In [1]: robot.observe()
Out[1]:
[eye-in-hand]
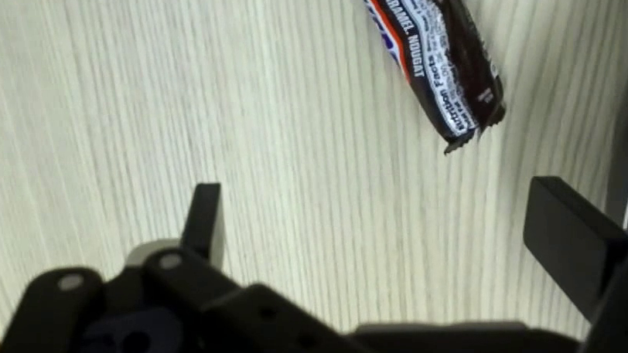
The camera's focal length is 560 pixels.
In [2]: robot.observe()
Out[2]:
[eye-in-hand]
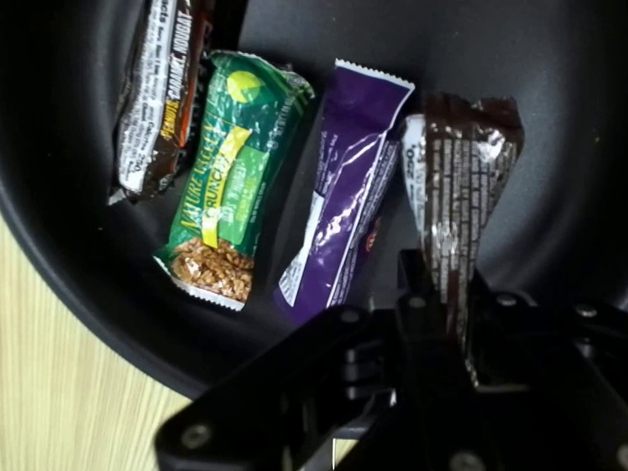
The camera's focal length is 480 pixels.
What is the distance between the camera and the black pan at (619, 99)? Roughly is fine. 177 mm
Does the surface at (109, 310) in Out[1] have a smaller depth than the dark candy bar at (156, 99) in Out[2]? yes
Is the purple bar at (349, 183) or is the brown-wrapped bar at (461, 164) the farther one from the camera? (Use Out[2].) the purple bar
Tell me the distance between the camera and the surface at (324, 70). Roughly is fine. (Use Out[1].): 251 mm
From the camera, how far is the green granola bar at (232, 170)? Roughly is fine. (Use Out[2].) 223 mm
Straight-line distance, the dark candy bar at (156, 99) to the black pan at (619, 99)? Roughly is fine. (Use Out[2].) 193 mm
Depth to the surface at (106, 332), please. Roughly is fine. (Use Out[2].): 248 mm
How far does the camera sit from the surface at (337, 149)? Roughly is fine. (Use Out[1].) 266 mm
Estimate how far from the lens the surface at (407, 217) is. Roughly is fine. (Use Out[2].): 241 mm
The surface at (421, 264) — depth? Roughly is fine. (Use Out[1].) 285 mm
